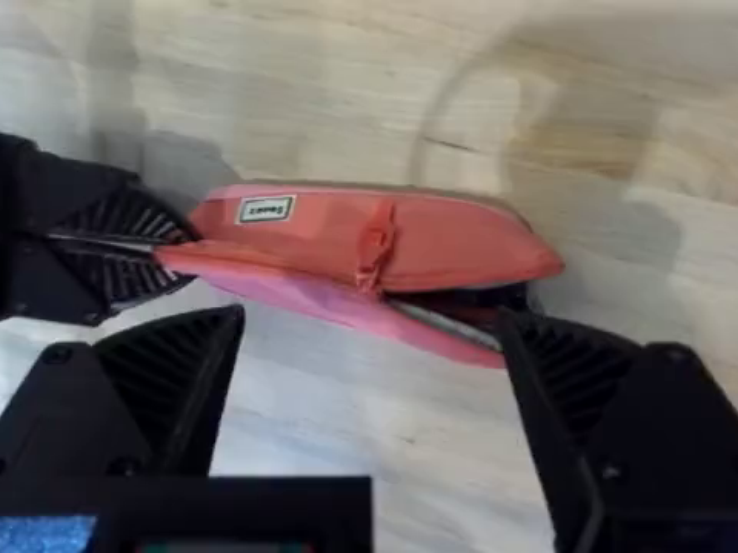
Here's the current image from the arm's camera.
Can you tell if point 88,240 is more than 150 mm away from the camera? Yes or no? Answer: Yes
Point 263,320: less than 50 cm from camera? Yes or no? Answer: Yes
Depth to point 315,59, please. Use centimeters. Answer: 35 cm
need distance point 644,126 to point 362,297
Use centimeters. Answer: 19 cm
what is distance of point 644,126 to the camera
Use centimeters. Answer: 32 cm
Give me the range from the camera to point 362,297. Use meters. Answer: 0.28 m
